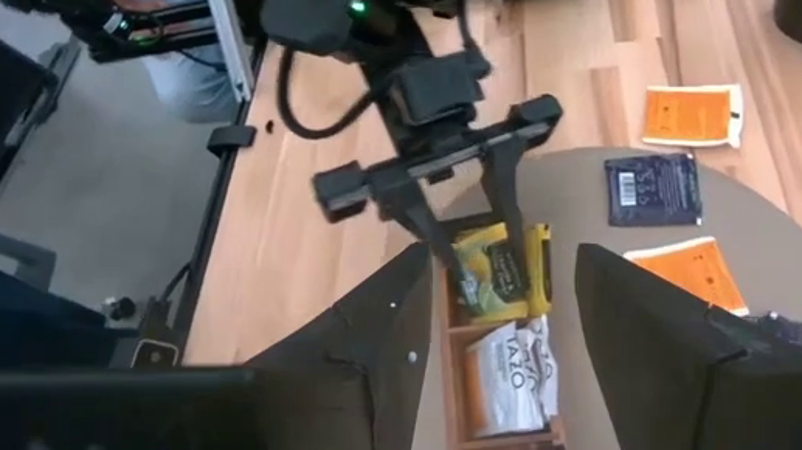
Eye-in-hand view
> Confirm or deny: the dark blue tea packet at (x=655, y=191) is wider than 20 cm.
no
